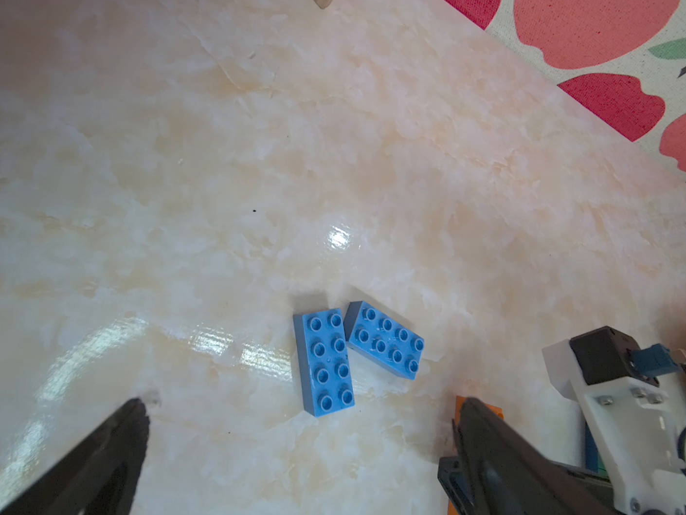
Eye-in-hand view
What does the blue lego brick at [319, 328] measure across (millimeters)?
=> 35 millimeters
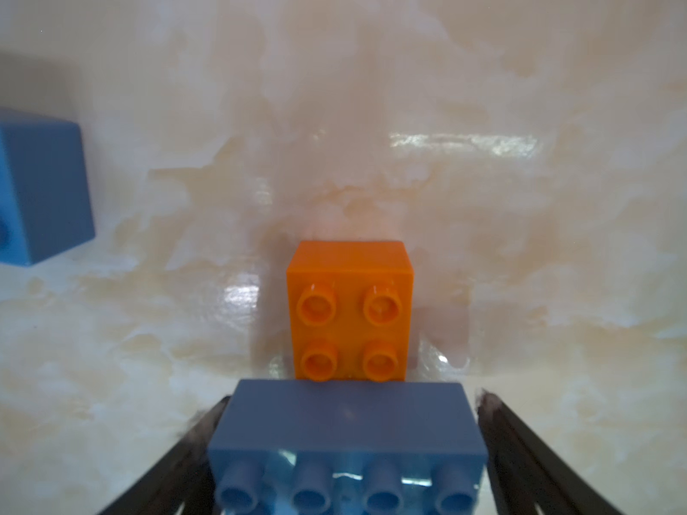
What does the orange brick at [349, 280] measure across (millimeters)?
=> 31 millimeters
